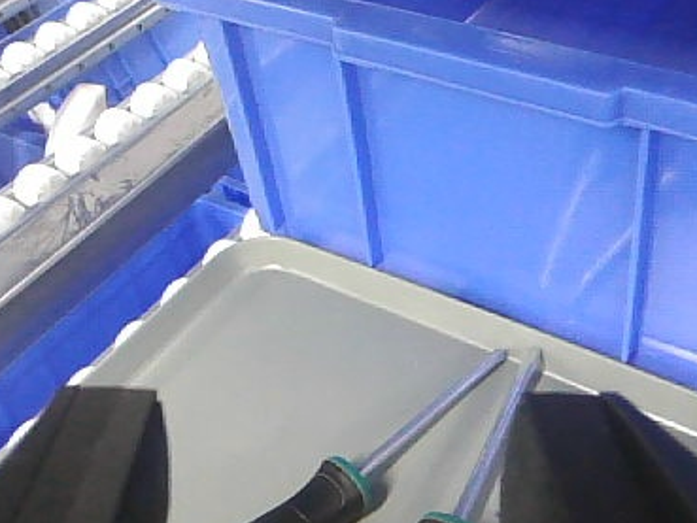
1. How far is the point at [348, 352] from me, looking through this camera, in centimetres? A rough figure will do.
Approx. 47 cm
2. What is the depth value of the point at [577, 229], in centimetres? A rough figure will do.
Approx. 39 cm
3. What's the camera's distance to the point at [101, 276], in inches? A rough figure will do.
Approx. 21 in
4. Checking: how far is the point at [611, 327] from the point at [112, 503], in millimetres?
Approx. 354 mm
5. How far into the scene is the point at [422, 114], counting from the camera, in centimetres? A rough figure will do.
Approx. 40 cm
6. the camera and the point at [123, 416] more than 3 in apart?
Yes
